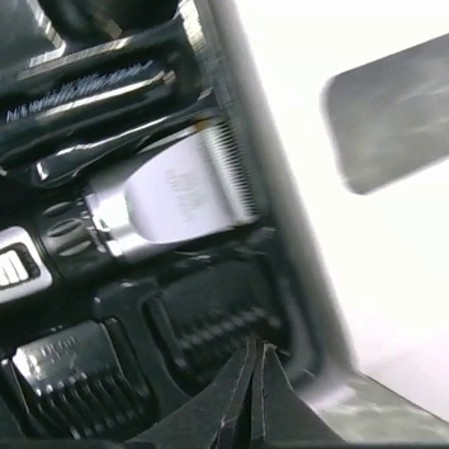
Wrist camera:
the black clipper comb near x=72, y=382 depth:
0.194 m
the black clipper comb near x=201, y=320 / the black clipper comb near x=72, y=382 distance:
0.055 m
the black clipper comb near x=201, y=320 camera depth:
0.201 m
